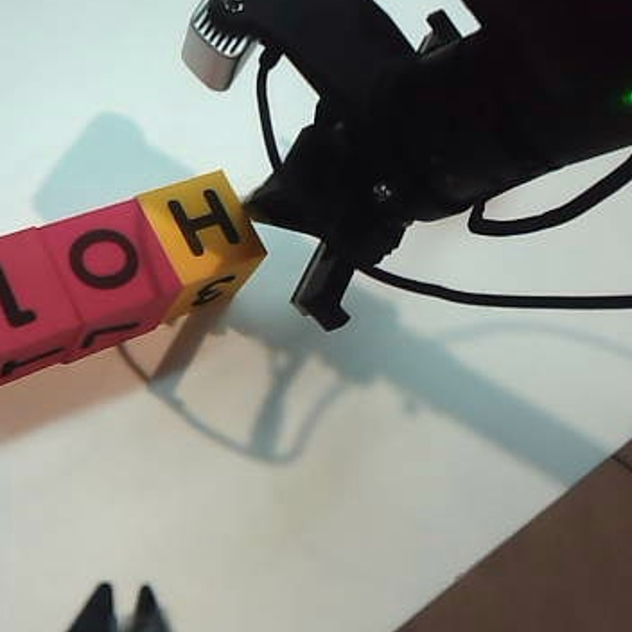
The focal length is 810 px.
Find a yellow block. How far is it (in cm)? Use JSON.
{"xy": [196, 216], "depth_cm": 36.4}
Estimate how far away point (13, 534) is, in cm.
34.9
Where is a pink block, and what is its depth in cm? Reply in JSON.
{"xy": [117, 272], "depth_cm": 34.1}
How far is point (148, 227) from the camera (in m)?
0.354
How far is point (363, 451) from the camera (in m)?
0.416
